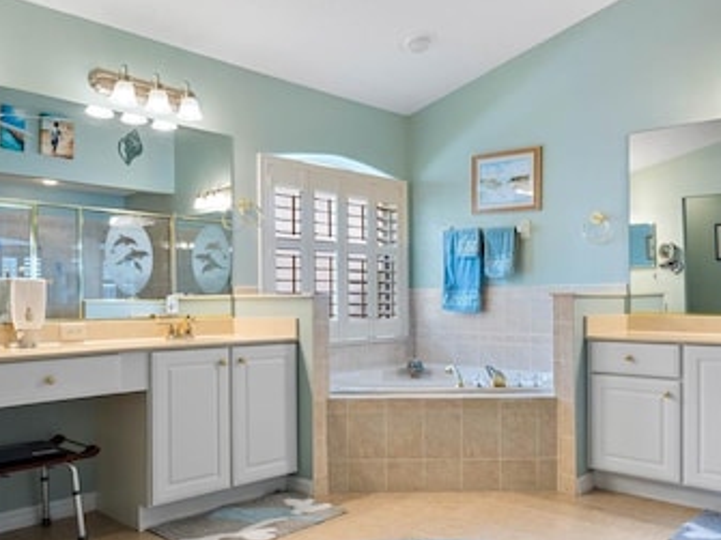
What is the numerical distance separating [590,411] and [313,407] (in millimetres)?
1506

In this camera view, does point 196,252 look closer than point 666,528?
No

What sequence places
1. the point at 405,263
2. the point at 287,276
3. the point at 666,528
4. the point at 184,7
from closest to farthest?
the point at 666,528
the point at 184,7
the point at 287,276
the point at 405,263

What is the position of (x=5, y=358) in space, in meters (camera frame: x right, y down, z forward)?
(-1.33, 0.33, 2.49)

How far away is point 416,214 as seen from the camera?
17.8ft

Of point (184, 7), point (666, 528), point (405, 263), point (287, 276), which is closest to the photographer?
point (666, 528)

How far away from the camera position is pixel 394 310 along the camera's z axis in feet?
17.4

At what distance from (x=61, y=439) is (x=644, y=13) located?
4.06 meters

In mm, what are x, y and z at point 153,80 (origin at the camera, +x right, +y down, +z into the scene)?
(-1140, -1038, 3716)

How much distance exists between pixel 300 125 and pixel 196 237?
49.3 inches

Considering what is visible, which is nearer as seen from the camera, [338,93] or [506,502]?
[506,502]

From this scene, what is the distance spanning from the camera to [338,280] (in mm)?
4949

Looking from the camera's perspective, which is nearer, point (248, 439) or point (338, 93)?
point (248, 439)

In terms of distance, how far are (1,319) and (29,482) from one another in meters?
0.80

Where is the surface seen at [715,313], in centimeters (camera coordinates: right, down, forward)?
(197, 24, 371)

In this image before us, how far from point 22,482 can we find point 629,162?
12.6ft

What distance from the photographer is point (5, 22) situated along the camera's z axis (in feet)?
10.3

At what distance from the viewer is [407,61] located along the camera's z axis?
4621 mm

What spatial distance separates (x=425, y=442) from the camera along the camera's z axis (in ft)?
11.8

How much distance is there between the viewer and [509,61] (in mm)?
4860

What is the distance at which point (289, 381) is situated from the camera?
352cm

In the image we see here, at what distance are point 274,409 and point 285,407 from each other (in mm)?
77

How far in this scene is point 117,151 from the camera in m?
3.48
